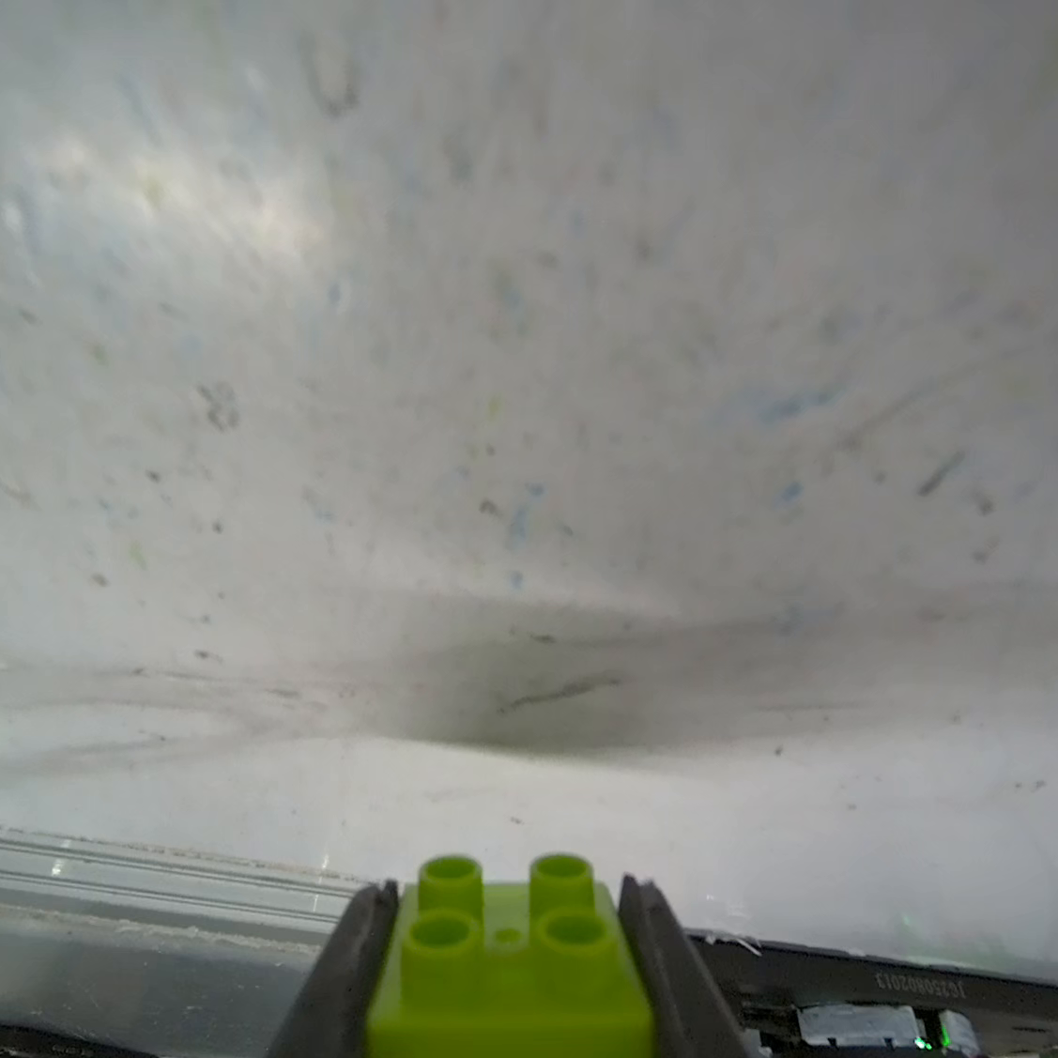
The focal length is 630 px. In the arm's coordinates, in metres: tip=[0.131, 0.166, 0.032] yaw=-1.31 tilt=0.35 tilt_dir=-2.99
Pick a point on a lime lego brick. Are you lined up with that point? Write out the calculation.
Lime lego brick: pixel (511, 1004)
Where the gripper would land: (519, 769)
Gap right in the image ≈ 0.000 m
Gap up in the image ≈ 0.024 m, ignoring height (the point only appears below the landing spot because of the viewpoint)
Image right, in the arm's axes = (cos(yaw), sin(yaw)) = (cos(-1.31), sin(-1.31)) = (0.258, -0.966)
Image up, in the arm's axes = (-sin(yaw), cos(yaw)) = (0.966, 0.258)
Move = gap right * image right + gap up * image up = 0.000 * (0.258, -0.966) + 0.024 * (0.966, 0.258) = (0.023, 0.006) m
Goal = tip + move = (0.131, 0.166) + (0.023, 0.006) = (0.154, 0.172) m
Distance to move = sqrt(0.023^2 + 0.006^2) = 0.024 m
Lined up (within 0.02 m)? 0.024 >= 0.02, so no
